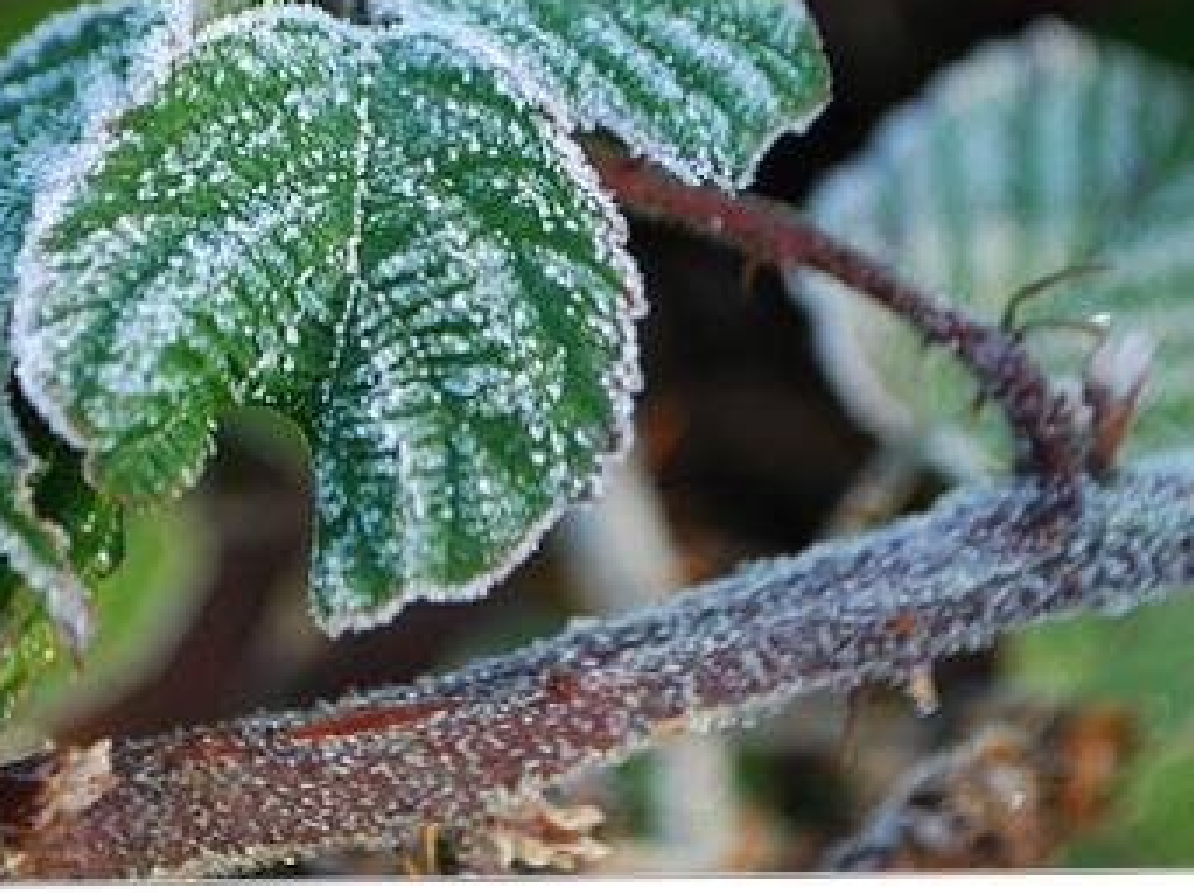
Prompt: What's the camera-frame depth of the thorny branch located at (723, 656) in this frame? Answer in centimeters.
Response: The camera is 30.9 cm from the thorny branch located at (723, 656).

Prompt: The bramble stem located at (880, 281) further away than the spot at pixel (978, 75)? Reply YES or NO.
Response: NO.

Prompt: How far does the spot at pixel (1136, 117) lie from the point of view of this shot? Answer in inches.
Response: About 16.1 in.

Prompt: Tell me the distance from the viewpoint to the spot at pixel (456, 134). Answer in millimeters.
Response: Depth: 298 mm.

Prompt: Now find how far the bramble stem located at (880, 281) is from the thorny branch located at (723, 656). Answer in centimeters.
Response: It's about 2.7 cm.

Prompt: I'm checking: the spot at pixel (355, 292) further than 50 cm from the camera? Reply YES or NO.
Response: NO.

